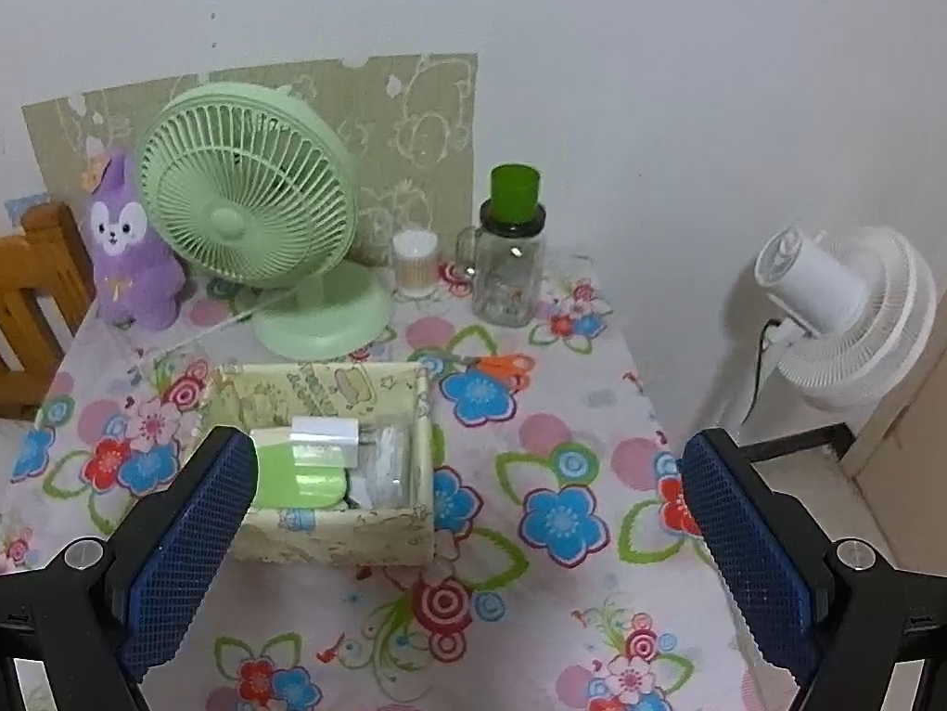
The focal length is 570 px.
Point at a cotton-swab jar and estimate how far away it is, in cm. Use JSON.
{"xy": [415, 262], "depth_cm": 67.7}
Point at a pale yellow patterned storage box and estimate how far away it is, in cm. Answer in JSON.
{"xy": [334, 543], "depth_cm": 39.2}
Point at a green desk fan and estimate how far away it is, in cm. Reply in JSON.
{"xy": [250, 200], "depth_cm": 44.5}
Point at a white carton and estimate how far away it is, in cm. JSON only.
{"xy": [325, 436], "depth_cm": 43.9}
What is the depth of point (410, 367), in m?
0.492
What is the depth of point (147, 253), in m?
0.610
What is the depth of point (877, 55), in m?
0.648
